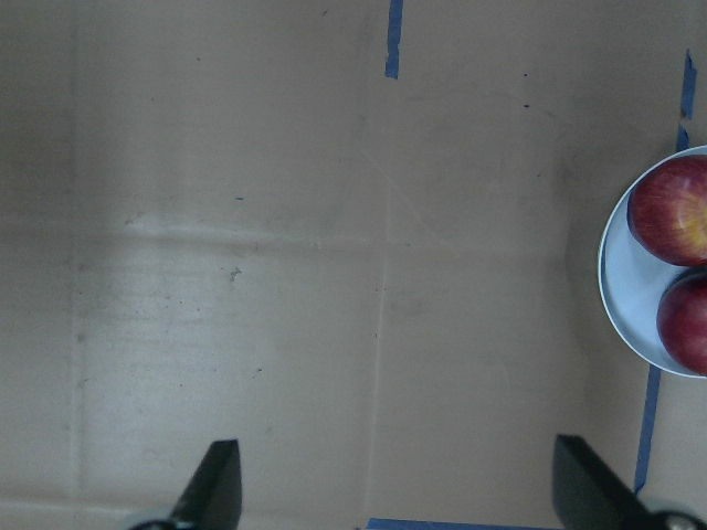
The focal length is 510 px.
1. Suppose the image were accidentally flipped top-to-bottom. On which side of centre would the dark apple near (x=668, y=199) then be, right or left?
Right.
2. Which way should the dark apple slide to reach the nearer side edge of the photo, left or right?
Right.
